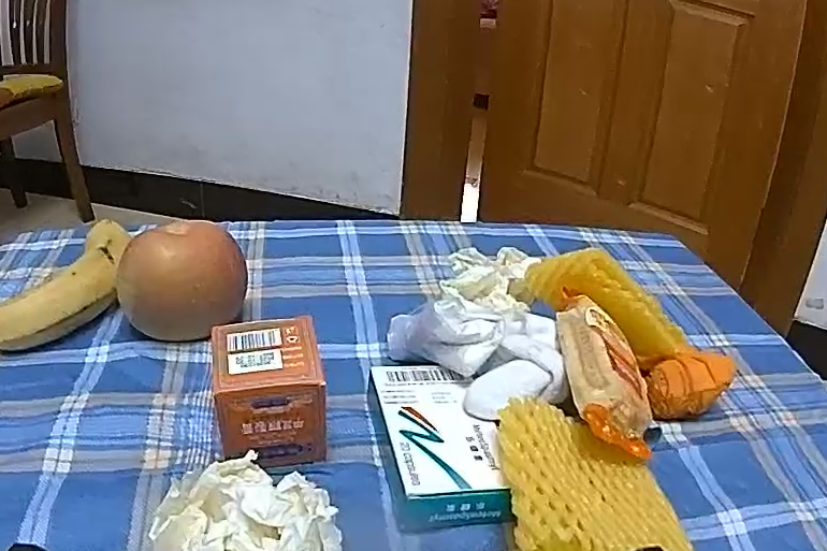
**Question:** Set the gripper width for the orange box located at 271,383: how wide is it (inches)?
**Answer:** The orange box located at 271,383 has a width of 1.7 inches.

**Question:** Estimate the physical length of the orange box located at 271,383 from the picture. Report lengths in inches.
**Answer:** The longest measurement of the orange box located at 271,383 is around 2.5 inches.

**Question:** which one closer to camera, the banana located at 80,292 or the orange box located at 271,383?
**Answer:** Comparing the banana located at 80,292 with the orange box located at 271,383, the nearer to the camera is the orange box.

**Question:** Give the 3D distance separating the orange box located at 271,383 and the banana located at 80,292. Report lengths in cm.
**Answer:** As the crow flies, the orange box located at 271,383 to the banana located at 80,292 is 16.4 centimeters.

